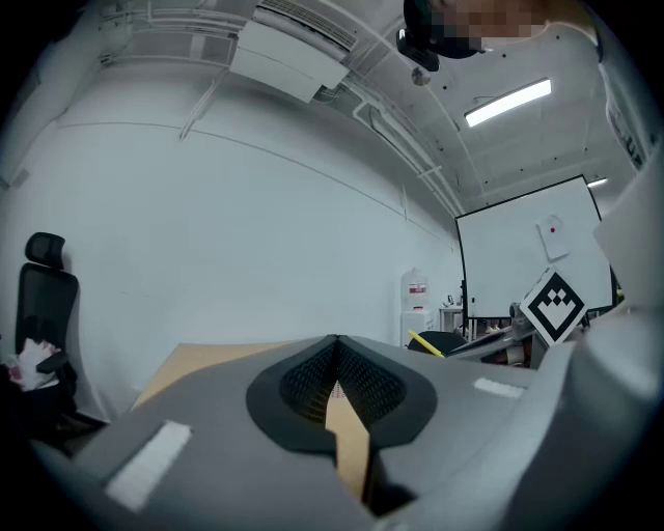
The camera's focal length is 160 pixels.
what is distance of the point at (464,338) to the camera 0.719 metres or so.
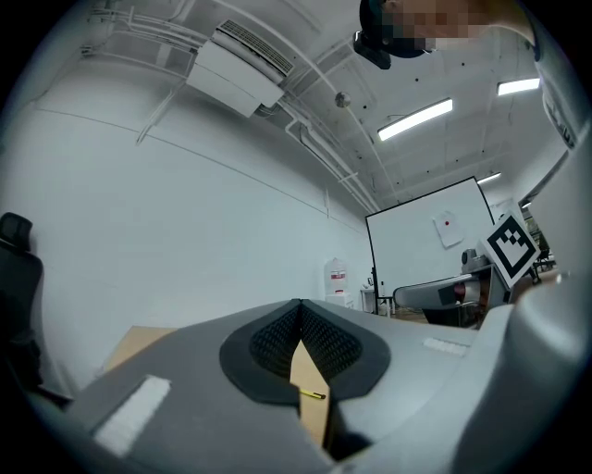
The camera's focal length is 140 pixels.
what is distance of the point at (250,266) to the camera 1.107 metres or so.
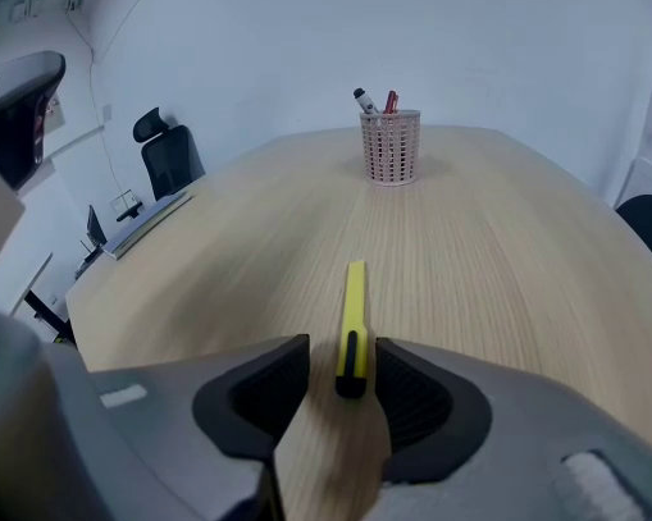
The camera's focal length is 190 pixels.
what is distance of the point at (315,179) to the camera 0.311 metres or so.
